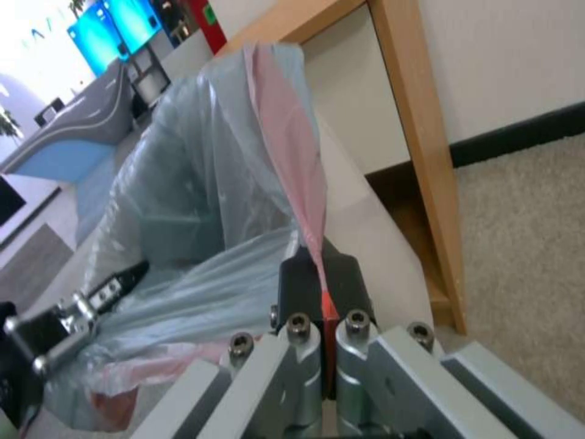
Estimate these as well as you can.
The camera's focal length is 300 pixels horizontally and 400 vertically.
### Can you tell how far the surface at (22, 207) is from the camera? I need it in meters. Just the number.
4.353

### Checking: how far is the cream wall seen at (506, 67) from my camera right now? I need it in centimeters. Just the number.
61.3

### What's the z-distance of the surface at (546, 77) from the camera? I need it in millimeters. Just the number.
603

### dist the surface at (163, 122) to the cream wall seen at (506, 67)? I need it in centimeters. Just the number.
69.9

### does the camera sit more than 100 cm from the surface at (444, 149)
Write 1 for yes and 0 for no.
0

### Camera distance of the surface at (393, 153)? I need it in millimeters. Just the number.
387

